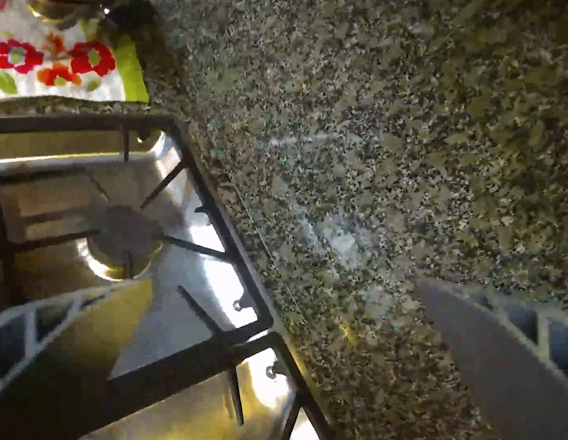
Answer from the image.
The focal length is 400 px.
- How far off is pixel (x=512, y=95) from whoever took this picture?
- I'd estimate 11.5 inches.
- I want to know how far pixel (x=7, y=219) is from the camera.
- Estimated at 13.6 inches.
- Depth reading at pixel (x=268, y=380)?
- Somewhere near 16.7 inches.
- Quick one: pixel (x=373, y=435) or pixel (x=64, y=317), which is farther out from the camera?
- The farther one is pixel (x=373, y=435).
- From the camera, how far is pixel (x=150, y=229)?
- 17.2 inches or so.
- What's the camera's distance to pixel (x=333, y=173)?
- I'd estimate 17.1 inches.
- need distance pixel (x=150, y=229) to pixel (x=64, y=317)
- roughly 14.7 inches
